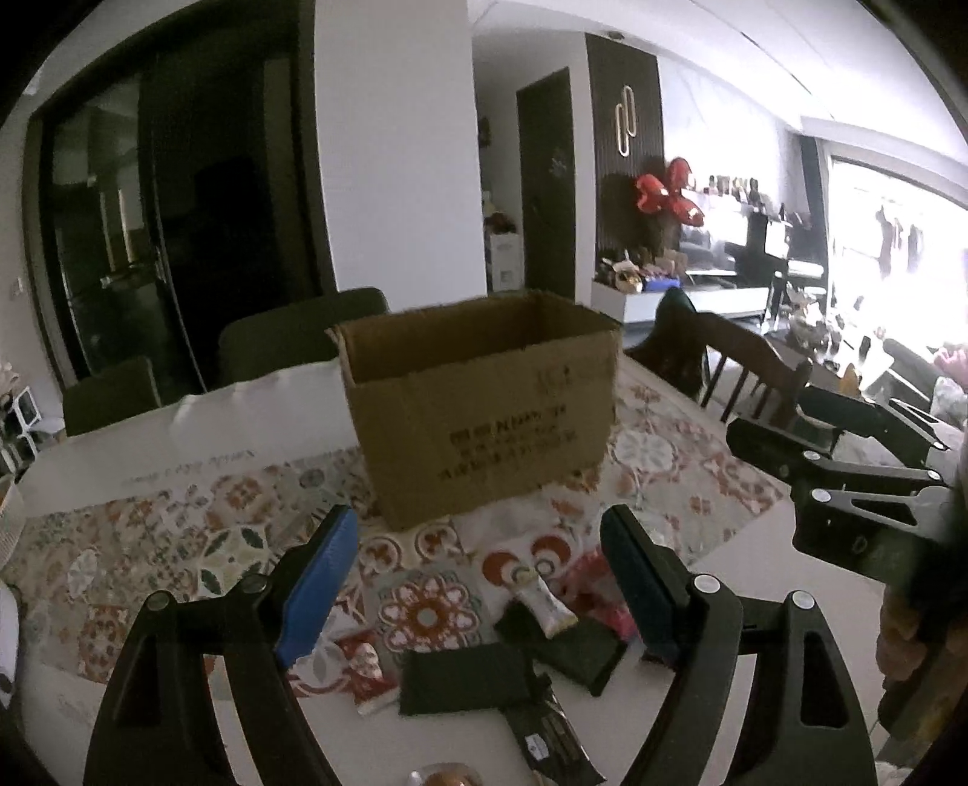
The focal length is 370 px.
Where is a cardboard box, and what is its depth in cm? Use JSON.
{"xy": [484, 412], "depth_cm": 28.3}
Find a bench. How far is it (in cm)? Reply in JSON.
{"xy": [714, 544], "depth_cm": 27.3}
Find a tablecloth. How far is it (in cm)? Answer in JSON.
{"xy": [181, 465], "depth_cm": 40.8}
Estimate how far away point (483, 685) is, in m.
0.19
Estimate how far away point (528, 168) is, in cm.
291.7
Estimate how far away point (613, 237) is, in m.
2.35
